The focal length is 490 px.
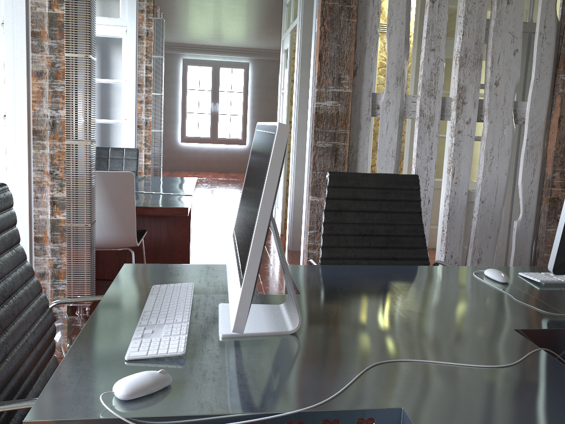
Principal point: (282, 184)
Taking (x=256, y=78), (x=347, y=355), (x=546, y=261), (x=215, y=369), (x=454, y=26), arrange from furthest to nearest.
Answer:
(x=256, y=78), (x=454, y=26), (x=546, y=261), (x=347, y=355), (x=215, y=369)

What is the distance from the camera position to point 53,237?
2.35 m

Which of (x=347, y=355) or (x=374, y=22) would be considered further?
(x=374, y=22)

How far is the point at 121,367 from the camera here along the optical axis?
3.09 feet

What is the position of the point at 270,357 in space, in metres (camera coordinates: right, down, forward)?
(-0.03, 0.36, 1.01)

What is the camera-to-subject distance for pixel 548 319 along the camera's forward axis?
51.2 inches

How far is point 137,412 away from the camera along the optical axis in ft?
2.63

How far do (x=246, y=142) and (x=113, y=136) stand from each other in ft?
21.0

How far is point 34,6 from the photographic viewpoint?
221 cm

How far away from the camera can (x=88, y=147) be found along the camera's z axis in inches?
93.5

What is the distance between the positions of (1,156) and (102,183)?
53 cm

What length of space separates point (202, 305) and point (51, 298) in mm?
1455

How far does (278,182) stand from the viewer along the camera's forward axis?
37.2 inches

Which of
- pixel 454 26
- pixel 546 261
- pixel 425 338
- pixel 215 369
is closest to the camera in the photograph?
pixel 215 369

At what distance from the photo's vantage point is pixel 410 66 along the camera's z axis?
19.7 ft

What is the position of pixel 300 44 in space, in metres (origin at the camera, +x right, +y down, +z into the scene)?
(0.17, -1.31, 4.56)

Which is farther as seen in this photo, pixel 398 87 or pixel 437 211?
pixel 437 211

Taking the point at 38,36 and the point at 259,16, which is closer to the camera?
the point at 38,36

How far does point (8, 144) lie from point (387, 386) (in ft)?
6.86

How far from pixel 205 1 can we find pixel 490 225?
604 cm

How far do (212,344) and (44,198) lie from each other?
1.63m

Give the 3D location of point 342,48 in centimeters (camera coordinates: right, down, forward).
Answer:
(29, -65, 233)

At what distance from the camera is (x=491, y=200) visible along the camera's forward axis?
2584 mm
